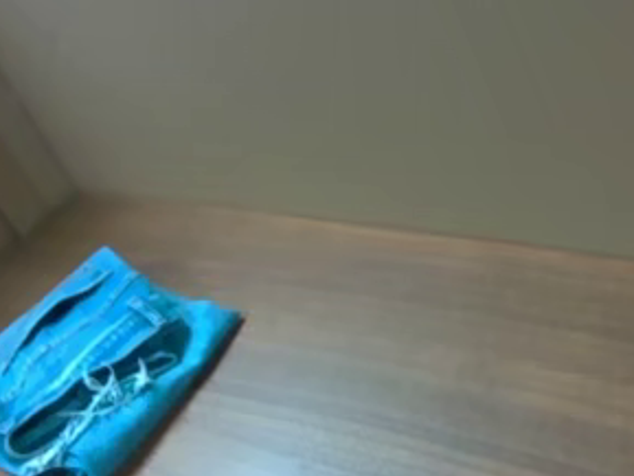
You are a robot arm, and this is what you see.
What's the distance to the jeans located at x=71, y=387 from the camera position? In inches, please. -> 24.6in
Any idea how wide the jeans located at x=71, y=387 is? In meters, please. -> 0.204m
